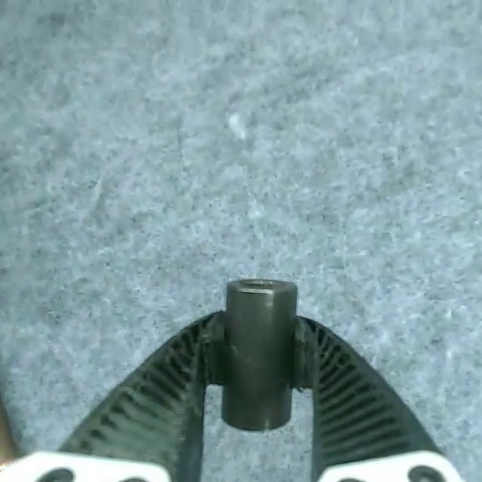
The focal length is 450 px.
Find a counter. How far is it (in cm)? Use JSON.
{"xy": [406, 150], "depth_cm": 15.5}
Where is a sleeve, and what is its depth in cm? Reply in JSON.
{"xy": [260, 360], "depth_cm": 11.3}
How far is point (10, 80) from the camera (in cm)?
17.0
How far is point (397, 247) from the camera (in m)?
0.154
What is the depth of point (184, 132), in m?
0.162
